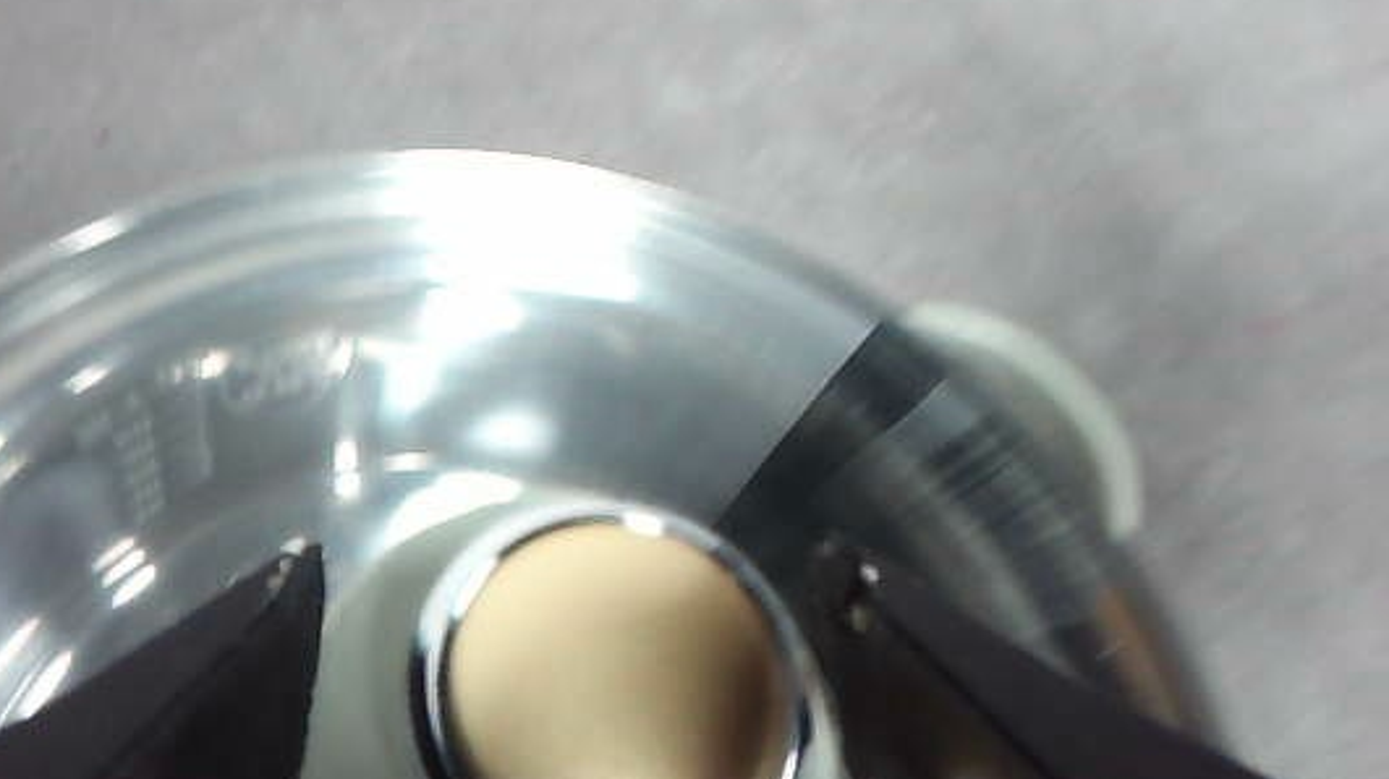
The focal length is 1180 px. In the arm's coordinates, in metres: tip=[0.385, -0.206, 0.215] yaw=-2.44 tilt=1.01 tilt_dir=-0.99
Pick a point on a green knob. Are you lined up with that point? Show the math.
Green knob: pixel (616, 694)
Going straight down, the gripper lands at: (560, 601)
Gap right in the image ≈ 0.007 m
Gap up in the image ≈ -0.010 m
Image right, in the arm's axes = (cos(yaw), sin(yaw)) = (cos(-2.44), sin(-2.44)) = (-0.764, -0.645)
Image up, in the arm's axes = (-sin(yaw), cos(yaw)) = (0.645, -0.764)
Move = gap right × image right + gap up × image up = 0.007 × (-0.764, -0.645) + (-0.010) × (0.645, -0.764) = (-0.012, 0.003) m
Goal = tip + move = (0.385, -0.206) + (-0.012, 0.003) = (0.373, -0.203) m
Length of the move = √((-0.012)² + 0.003²) = 0.012 m
Lined up (within 0.02 m)? 0.012 < 0.02, so yes
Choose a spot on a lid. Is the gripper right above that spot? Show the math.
Lid: pixel (236, 393)
Going straight down, the gripper lands at: (560, 601)
Gap right in the image ≈ -0.049 m
Gap up in the image ≈ 0.068 m
Image right, in the arm's axes = (cos(yaw), sin(yaw)) = (cos(-2.44), sin(-2.44)) = (-0.764, -0.645)
Image up, in the arm's axes = (-sin(yaw), cos(yaw)) = (0.645, -0.764)
Move = gap right × image right + gap up × image up = -0.049 × (-0.764, -0.645) + 0.068 × (0.645, -0.764) = (0.081, -0.020) m
Goal = tip + move = (0.385, -0.206) + (0.081, -0.020) = (0.466, -0.226) m
Length of the move = √(0.081² + (-0.020)²) = 0.083 m
Lined up (within 0.02 m)? 0.083 ≥ 0.02, so no
